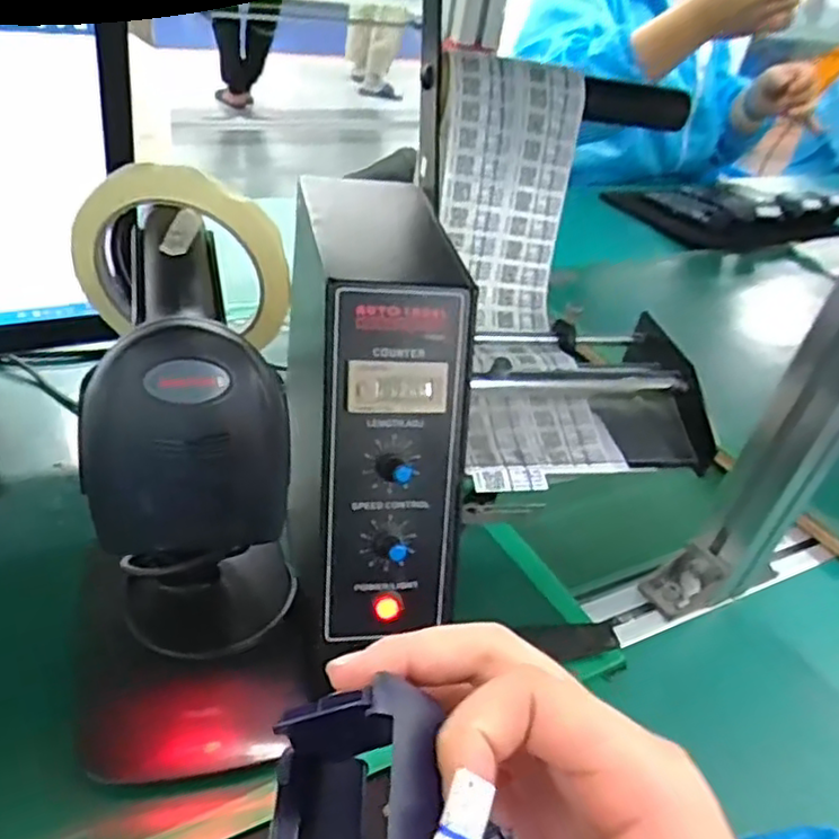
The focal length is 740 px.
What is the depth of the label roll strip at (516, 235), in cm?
42.5
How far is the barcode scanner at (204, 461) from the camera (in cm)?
34.5
